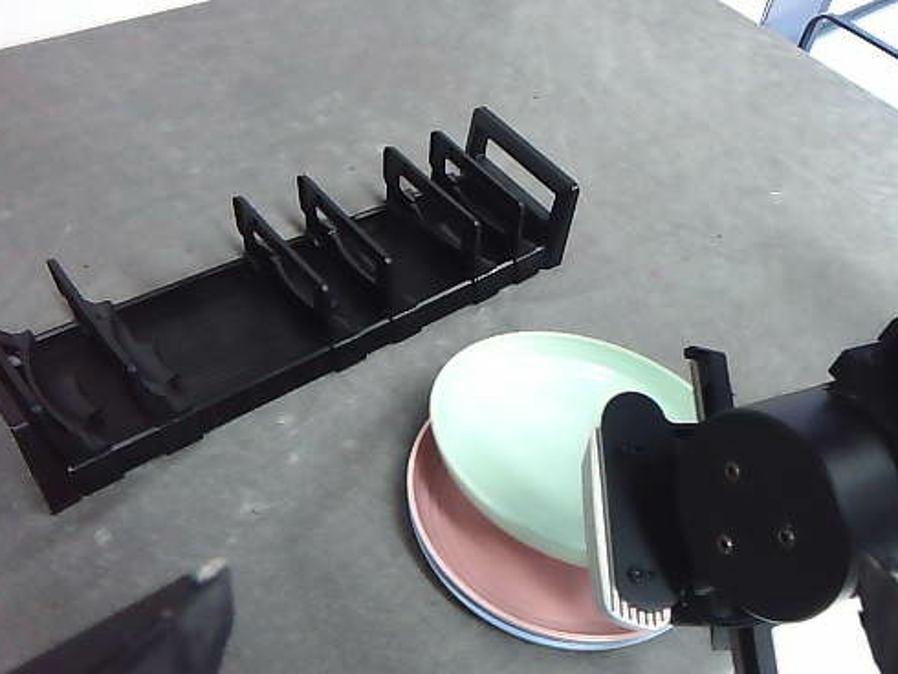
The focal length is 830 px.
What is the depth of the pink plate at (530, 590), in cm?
47.9
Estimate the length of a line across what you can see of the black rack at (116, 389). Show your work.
True span ≈ 13.4 cm
Opposite edges: (233, 201), (318, 373)
Span in pixels = √((318 − 233)² + (373 − 201)²) = 192 px
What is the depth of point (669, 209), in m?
0.765
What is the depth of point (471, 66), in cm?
86.0
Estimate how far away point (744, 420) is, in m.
0.245
